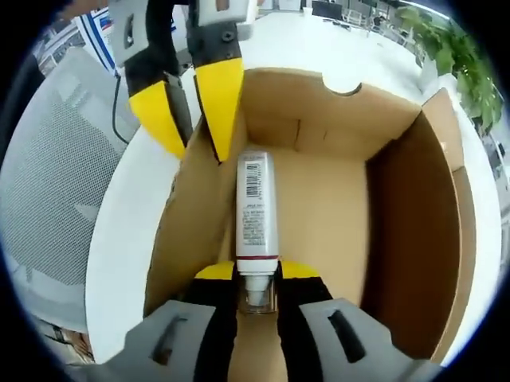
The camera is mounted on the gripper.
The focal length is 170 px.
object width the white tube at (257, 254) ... 2.7 centimetres
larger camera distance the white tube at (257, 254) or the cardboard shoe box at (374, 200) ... the cardboard shoe box
